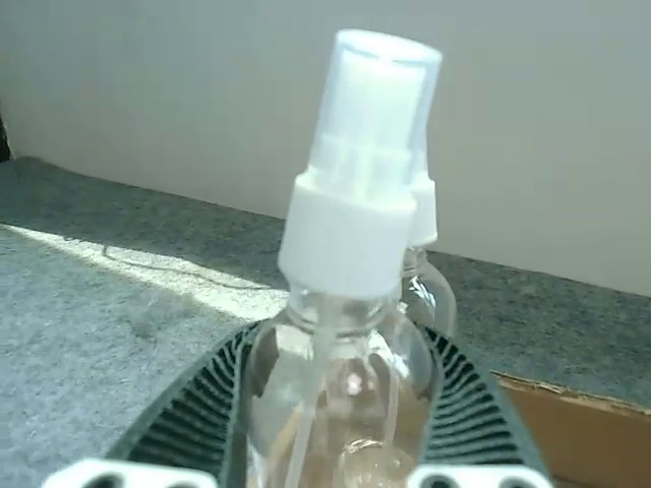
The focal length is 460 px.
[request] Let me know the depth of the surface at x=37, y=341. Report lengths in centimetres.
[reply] I'd estimate 25.8 cm.
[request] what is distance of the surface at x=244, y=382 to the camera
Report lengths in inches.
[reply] Approximately 4.0 in.
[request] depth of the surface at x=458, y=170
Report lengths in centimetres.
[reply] Its depth is about 32.8 cm.
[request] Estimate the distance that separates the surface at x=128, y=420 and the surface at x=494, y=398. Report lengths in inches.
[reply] I'd say 7.0 in.
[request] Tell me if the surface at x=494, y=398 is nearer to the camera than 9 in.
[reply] Yes.
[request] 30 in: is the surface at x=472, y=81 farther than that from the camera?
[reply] No.
